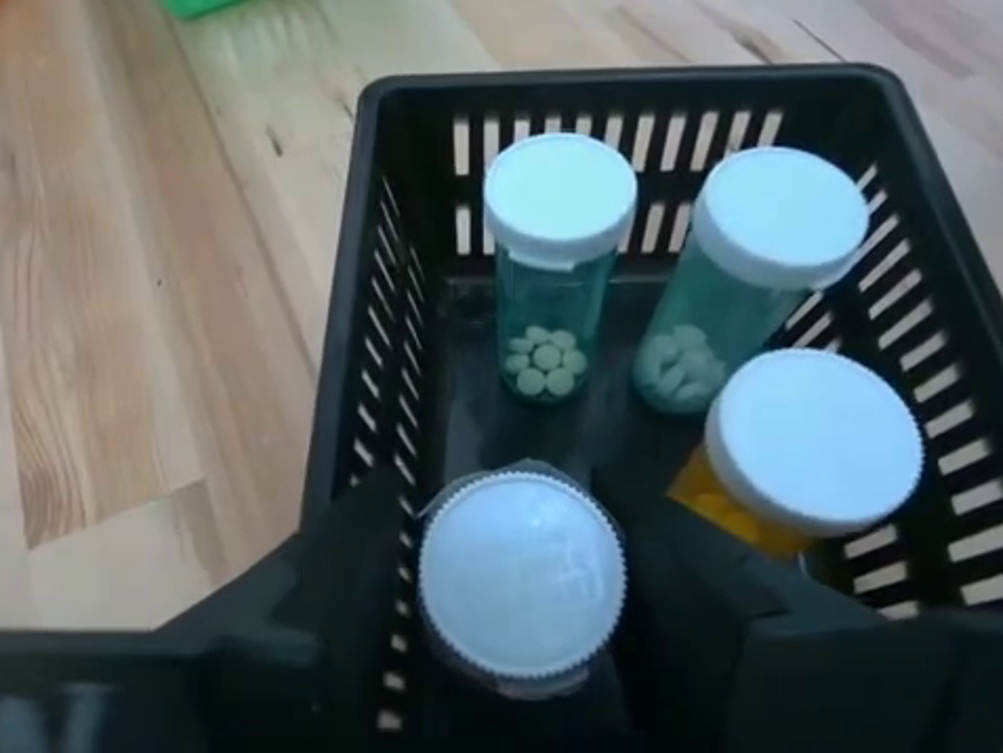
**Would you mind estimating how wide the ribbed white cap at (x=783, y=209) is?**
Roughly 2.7cm

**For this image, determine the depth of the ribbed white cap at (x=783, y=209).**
Roughly 12.0cm

